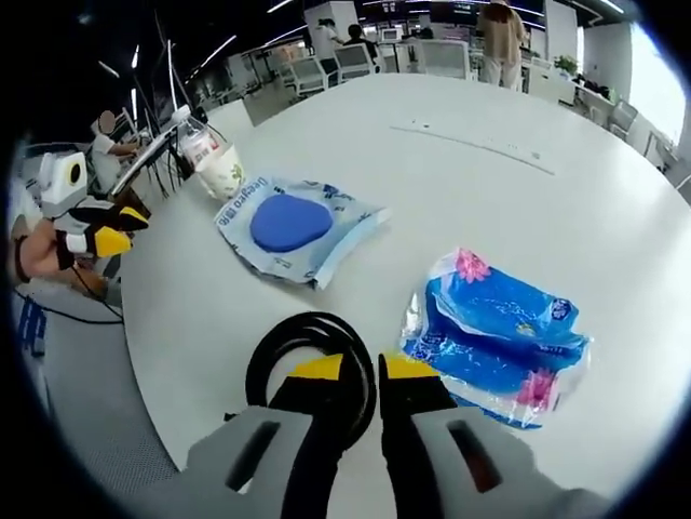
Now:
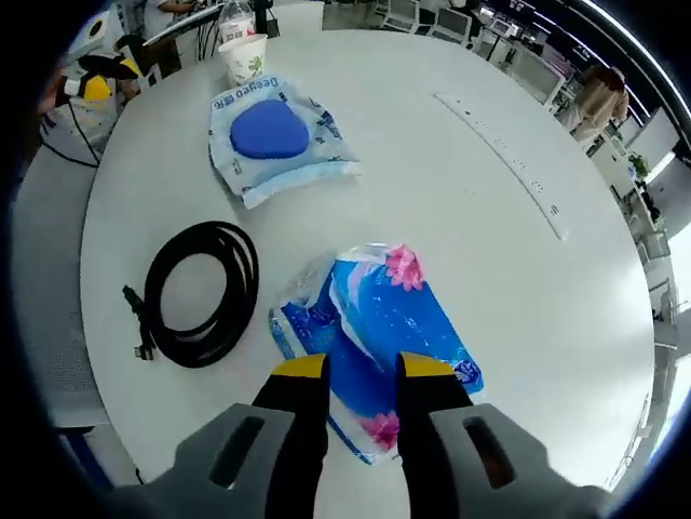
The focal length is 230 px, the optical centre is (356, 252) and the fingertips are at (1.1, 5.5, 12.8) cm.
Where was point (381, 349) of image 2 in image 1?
[497, 327]
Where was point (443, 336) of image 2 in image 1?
[529, 294]
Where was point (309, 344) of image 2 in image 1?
[438, 363]
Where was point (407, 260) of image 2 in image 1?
[468, 258]
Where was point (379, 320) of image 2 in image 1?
[478, 313]
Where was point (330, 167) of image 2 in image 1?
[367, 223]
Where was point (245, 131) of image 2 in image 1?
[267, 231]
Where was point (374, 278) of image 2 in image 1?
[454, 285]
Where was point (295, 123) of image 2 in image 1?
[308, 205]
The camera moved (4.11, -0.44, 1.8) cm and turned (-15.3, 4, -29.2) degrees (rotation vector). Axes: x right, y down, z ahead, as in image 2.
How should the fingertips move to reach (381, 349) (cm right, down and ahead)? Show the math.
In image 1: (497, 327)
Lens distortion: too large to triangulate
Estimated depth ≈ 12.2 cm
Right of the camera ≈ 1.4 cm
Down from the camera ≈ 5.5 cm
From the fingertips = (right, down, depth) − fingertips = (1.4, 5.5, 12.2) − (1.1, 5.5, 12.8) = (0.3, 0.0, -0.6) cm
Between the fingers? yes
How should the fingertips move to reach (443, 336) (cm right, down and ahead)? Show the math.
In image 1: (529, 294)
Lens distortion: too large to triangulate
Estimated depth ≈ 14.5 cm
Right of the camera ≈ 6.0 cm
Down from the camera ≈ 5.9 cm
From the fingertips = (right, down, depth) − fingertips = (6.0, 5.9, 14.5) − (1.1, 5.5, 12.8) = (4.9, 0.4, 1.7) cm
Between the fingers? no
